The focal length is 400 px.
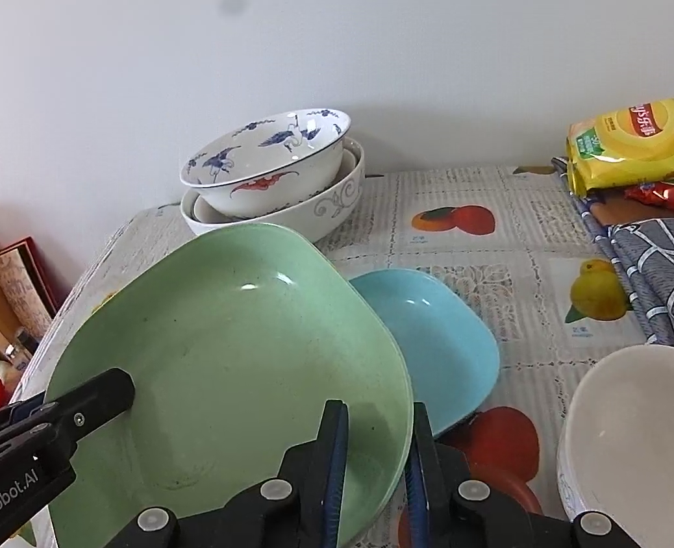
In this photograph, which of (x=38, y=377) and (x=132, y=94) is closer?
(x=38, y=377)

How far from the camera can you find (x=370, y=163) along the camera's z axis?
0.498m

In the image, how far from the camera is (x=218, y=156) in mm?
437

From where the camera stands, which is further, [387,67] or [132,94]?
[132,94]

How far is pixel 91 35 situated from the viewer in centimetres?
41.3

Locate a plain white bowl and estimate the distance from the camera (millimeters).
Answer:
(658, 447), 166 millimeters

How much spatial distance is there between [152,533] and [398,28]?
18.84 inches

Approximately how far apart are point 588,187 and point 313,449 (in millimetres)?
387

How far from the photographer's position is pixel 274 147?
18.21 inches

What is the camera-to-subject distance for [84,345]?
6.41 inches

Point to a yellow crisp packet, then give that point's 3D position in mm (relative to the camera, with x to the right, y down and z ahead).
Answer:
(639,143), at (295, -141, 301)

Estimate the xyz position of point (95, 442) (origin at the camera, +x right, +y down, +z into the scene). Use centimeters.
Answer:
(-11.0, 7.1, 14.3)

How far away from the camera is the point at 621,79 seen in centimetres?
36.5

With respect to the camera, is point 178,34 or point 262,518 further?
point 178,34

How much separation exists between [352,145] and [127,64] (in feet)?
1.135

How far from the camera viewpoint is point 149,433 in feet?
0.492

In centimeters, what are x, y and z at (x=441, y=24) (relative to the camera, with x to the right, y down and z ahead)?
(11.0, -28.6, 38.0)

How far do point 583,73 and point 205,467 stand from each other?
0.531 m

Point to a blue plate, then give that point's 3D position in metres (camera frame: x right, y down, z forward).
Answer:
(432, 343), at (0.066, 0.048, 0.269)

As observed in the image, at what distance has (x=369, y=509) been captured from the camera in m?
0.100
